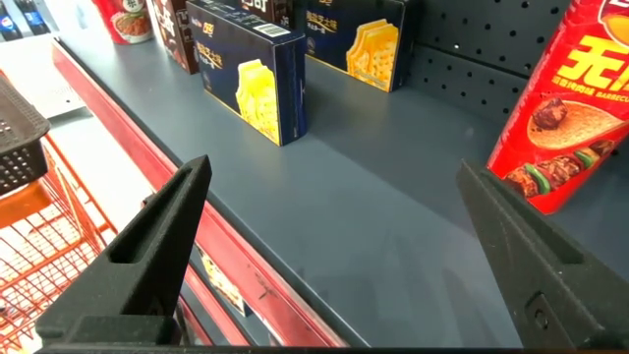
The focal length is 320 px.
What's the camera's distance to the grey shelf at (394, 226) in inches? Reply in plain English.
Somewhere near 10 in.
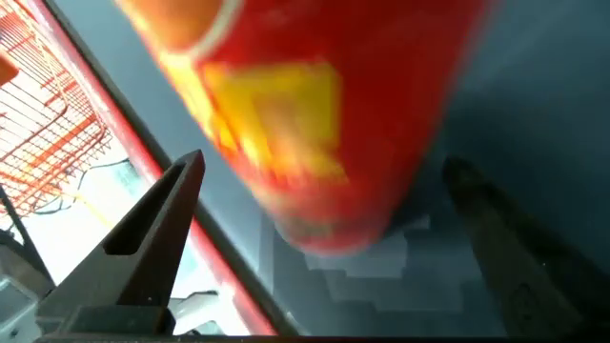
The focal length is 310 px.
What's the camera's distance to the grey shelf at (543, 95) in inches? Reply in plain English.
Somewhere near 7 in.
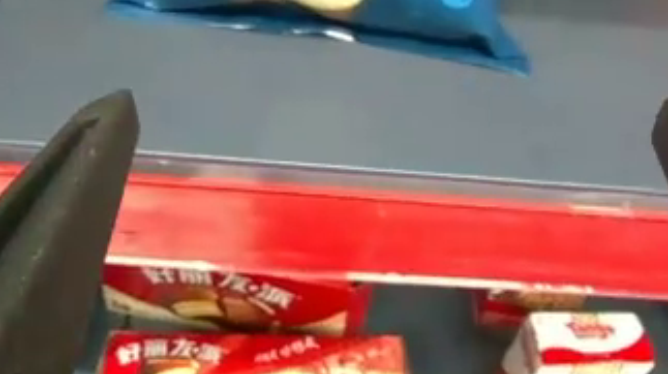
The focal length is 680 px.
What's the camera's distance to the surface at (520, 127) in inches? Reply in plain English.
Somewhere near 11 in.
